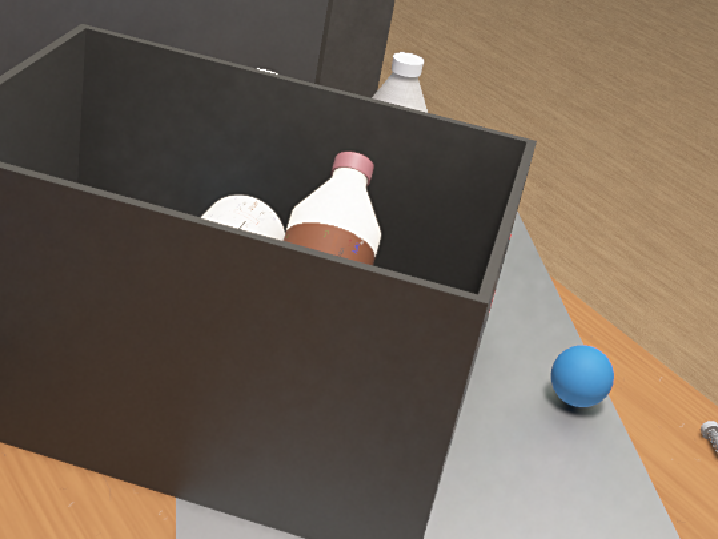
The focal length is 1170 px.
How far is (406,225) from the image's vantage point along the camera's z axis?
96.0cm

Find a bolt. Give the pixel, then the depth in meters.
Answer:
[713, 435], 0.980 meters

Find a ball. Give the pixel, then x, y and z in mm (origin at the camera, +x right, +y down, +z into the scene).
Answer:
(582,375), at (184, 88, 966)

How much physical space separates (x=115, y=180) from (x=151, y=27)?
387 mm

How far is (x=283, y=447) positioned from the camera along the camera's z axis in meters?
0.77

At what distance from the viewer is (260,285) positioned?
0.72m

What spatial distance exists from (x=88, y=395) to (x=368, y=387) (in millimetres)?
199

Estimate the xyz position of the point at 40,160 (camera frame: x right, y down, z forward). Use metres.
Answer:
(-0.254, -0.087, 0.929)

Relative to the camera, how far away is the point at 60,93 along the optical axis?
0.93 m

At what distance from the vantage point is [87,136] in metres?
0.99

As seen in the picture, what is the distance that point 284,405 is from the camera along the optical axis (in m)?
0.76

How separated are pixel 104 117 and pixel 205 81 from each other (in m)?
0.10

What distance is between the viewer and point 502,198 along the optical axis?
92.9 cm

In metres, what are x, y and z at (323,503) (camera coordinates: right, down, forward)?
(-0.024, 0.158, 0.786)

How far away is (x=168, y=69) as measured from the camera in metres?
0.95
